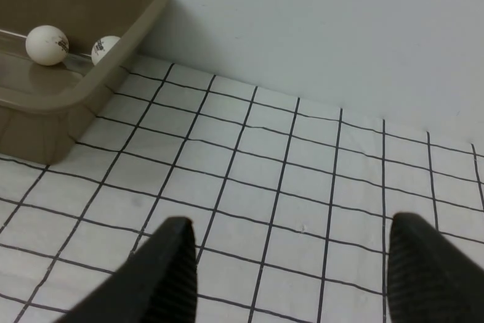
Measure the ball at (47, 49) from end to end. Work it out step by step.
Actual size ≈ 3.9 cm
Endpoints: (47, 25), (47, 65)
Size in the image = 65 − 25 = 40 px
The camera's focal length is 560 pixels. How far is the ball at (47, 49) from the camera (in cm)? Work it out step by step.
Depth = focal length × actual size ÷ size in the image = 560 × 3.9 ÷ 40 = 54.6 cm
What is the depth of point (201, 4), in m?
0.568
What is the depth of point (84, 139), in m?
0.496
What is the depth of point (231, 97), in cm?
58.7
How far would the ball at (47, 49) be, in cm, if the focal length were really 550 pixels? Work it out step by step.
Depth = focal length × actual size ÷ size in the image = 550 × 3.9 ÷ 40 = 53.6 cm
